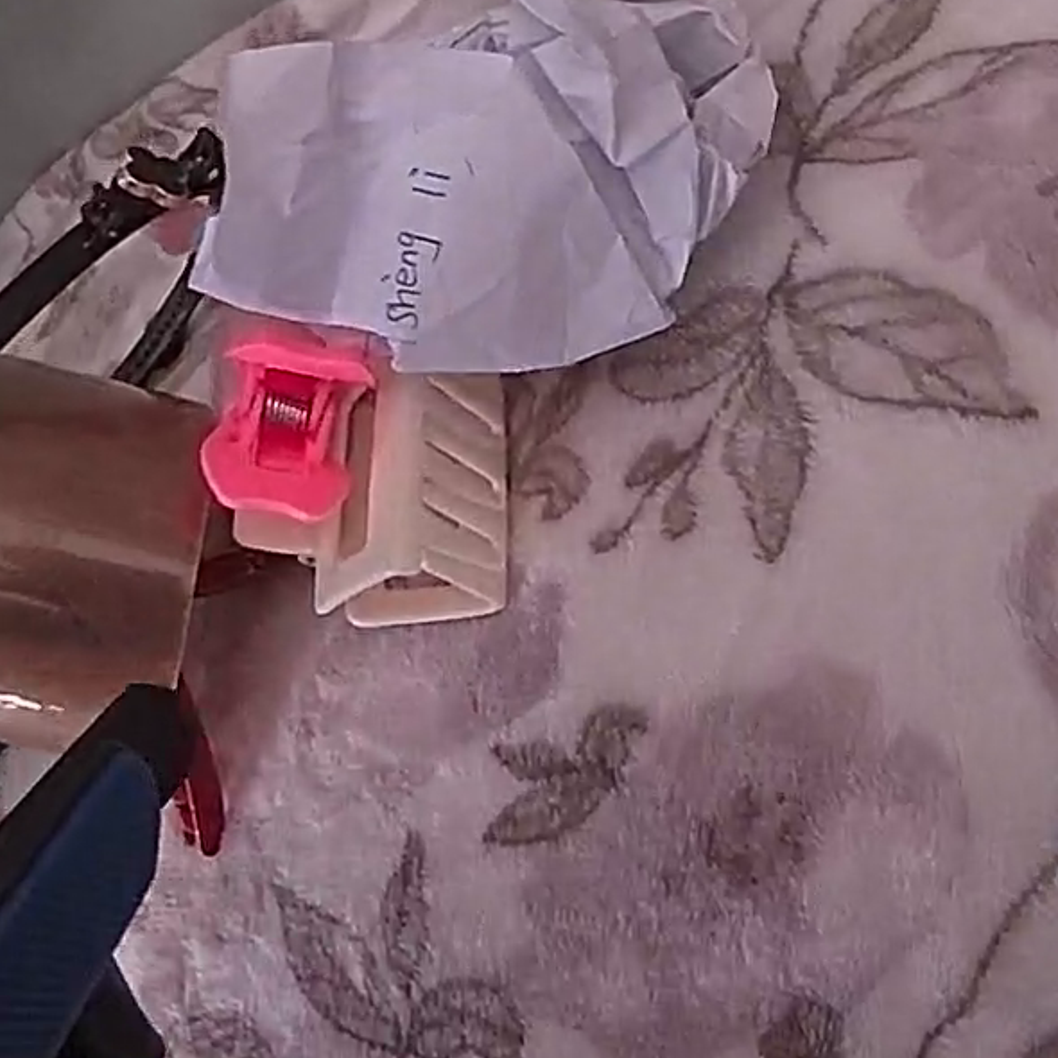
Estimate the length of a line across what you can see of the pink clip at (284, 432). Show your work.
Physical span ~ 3.4 cm
Edge pixels: (267, 511), (307, 327)
Span in pixels = sqrt((307 - 267)**2 + (511 - 327)**2) = 188 px
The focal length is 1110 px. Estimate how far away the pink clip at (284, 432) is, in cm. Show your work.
Distance = focal length * physical span / span in pixels = 1110 * 3.4 / 188 = 20.1 cm
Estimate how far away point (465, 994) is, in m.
0.175
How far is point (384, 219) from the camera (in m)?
0.177
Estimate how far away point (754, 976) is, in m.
0.152
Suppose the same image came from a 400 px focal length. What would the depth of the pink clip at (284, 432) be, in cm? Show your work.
Distance = focal length * physical span / span in pixels = 400 * 3.4 / 188 = 7.2 cm
